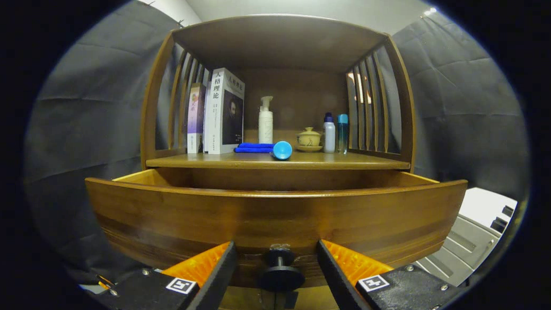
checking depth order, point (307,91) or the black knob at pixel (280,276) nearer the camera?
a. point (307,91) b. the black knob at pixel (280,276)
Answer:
b. the black knob at pixel (280,276)
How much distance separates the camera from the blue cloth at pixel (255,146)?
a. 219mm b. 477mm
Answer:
b. 477mm
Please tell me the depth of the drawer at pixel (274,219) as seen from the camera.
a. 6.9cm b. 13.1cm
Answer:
b. 13.1cm
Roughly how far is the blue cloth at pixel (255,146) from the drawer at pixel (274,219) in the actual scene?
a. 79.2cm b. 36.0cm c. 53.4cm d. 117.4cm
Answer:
b. 36.0cm
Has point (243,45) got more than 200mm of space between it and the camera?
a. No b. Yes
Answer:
b. Yes
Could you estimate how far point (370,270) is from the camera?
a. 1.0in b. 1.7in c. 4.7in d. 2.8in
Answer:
d. 2.8in
